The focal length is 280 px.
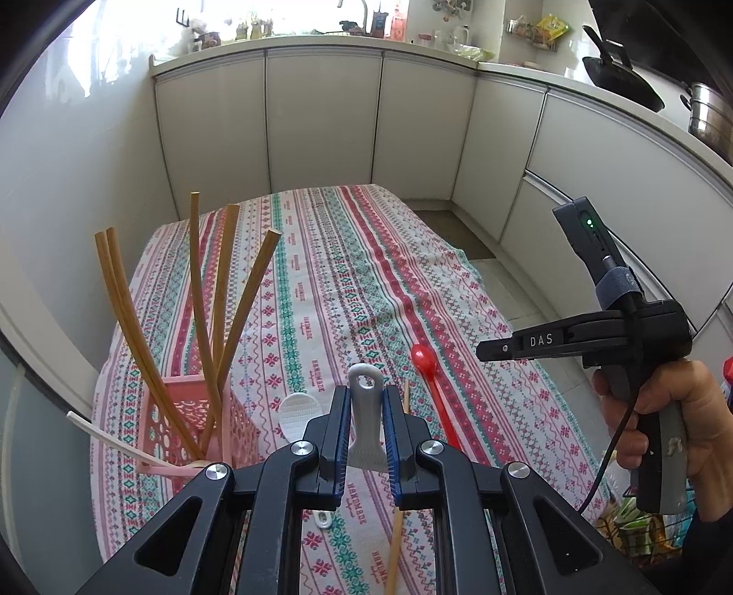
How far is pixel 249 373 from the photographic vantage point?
0.974 feet

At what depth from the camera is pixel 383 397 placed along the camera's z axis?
0.12 metres

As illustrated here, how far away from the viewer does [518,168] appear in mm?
763

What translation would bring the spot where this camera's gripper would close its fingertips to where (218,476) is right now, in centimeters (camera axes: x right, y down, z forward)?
(-4.2, 1.0, -6.7)

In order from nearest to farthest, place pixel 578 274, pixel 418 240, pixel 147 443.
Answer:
1. pixel 147 443
2. pixel 418 240
3. pixel 578 274

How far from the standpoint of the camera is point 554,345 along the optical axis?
5.26 inches

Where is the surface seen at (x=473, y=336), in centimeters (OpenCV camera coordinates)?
(14.1, 2.0, 35.9)

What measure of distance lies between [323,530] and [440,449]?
0.20 m

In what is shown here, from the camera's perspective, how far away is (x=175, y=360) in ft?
0.95

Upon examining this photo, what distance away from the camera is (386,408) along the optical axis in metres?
0.11

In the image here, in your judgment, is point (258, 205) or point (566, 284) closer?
point (258, 205)

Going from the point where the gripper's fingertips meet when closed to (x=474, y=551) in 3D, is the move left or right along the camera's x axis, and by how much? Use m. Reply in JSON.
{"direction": "right", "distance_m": 0.023}

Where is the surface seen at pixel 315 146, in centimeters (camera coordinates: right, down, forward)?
(-19.1, -64.0, 88.0)

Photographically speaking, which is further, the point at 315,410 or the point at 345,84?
the point at 345,84

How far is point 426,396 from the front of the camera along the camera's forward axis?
0.30 m

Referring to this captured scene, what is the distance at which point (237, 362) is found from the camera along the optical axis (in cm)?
30.3

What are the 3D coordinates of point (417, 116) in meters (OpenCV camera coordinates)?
(0.192, -0.794, 0.869)

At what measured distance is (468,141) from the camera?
966 mm

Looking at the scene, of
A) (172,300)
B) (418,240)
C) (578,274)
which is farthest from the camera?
(578,274)

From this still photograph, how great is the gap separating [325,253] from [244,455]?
0.34m

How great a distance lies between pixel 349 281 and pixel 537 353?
1.019 feet

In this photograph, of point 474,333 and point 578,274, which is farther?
point 578,274

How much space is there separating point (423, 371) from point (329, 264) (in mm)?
229

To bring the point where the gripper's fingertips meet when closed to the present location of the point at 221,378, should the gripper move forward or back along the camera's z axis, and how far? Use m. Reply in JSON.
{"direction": "forward", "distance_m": 0.033}

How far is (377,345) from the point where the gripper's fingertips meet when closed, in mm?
208

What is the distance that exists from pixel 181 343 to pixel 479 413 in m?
0.38

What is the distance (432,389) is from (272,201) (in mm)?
529
